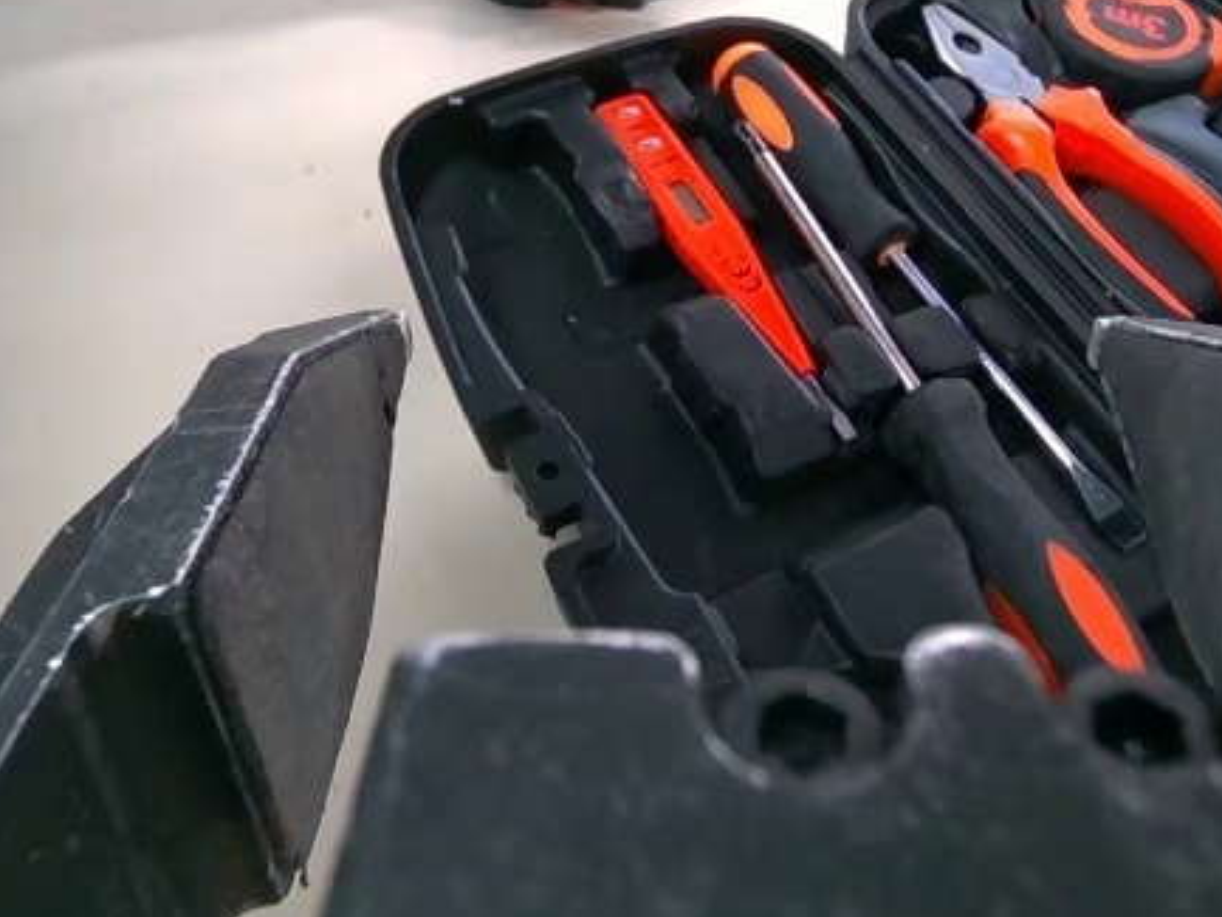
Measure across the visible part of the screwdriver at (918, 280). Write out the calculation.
Actual size ~ 17.0 cm
Opposite edges: (734, 49), (1130, 545)
Size in pixels = sqrt((1130 - 734)**2 + (545 - 49)**2) = 635 px
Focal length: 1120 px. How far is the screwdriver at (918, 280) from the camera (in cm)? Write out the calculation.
Depth = focal length * actual size / size in pixels = 1120 * 17.0 / 635 = 30.0 cm
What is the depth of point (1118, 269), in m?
0.285
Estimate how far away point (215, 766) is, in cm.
6.3
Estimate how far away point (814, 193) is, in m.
0.302
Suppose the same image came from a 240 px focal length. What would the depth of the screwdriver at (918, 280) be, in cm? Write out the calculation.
Depth = focal length * actual size / size in pixels = 240 * 17.0 / 635 = 6.4 cm
